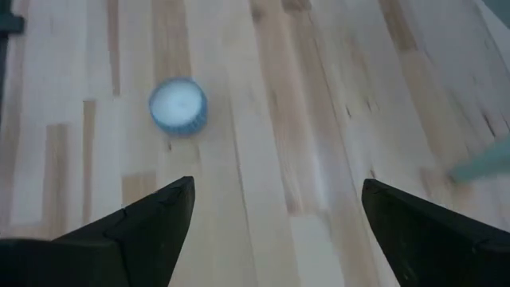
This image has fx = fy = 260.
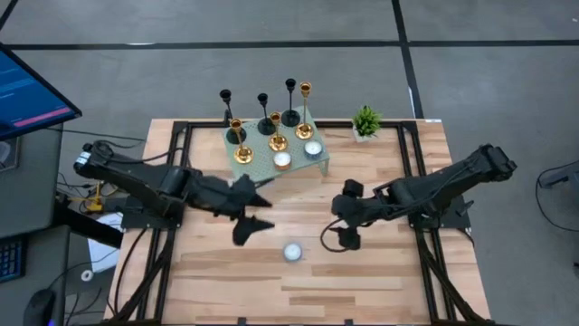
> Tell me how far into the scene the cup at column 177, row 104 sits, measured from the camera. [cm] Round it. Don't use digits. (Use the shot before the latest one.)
Twenty-eight centimetres
